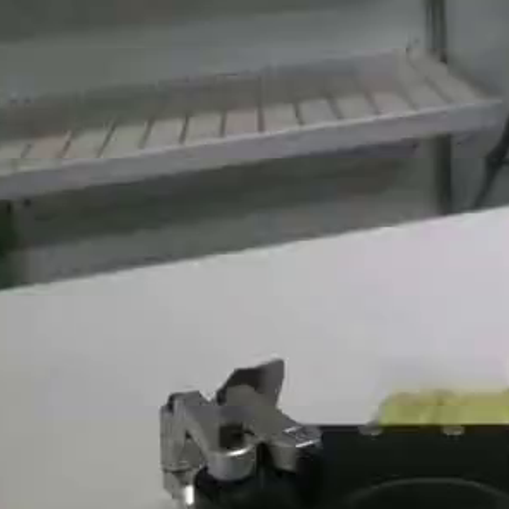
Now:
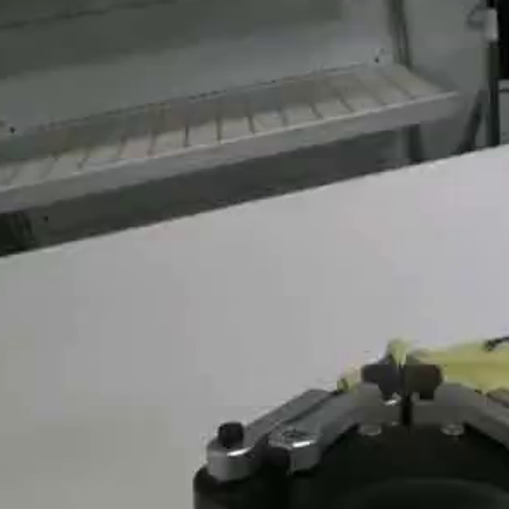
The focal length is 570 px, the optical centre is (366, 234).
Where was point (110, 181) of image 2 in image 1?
[92, 176]
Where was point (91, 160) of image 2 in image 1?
[74, 150]
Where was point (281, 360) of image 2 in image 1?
out of view
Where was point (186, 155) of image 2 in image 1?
[183, 152]
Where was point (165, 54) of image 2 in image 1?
[171, 28]
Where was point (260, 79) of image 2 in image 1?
[276, 64]
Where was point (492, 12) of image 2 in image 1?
out of view
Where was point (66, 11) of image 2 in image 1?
out of view
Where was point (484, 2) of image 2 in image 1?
out of view
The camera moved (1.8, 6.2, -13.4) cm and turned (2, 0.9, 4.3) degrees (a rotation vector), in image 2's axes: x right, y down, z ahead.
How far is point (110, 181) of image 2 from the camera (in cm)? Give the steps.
In image 1: (92, 176)
Lens distortion: small
Corrected for the turn = (92, 176) rotated by (-2, -0.9, -4.3) degrees = (79, 217)
Disparity in y = 217 − 181 = 36 px
Pixels from centre = 217 − 234 = -17 px
Depth = (focal length × move down − pixels from centre × move ahead) ÷ disparity = (570 × 6.2 − (-17) × (-13.4)) ÷ 36 = (3534 − 227.8) ÷ 36 = 3306.2 ÷ 36 = 91.8 cm
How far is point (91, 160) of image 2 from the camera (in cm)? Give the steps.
In image 1: (74, 150)
Lens distortion: small
Corrected for the turn = (74, 150) rotated by (-2, -0.9, -4.3) degrees = (59, 192)
Disparity in x = 59 − 91 = -32 px
Pixels from centre = 59 − 366 = -307 px
Depth = (focal length × move right − pixels from centre × move ahead) ÷ disparity = (570 × 1.8 − (-307) × (-13.4)) ÷ (-32) = (1026 − 4113.8) ÷ (-32) = -3087.8 ÷ (-32) = 96.5 cm
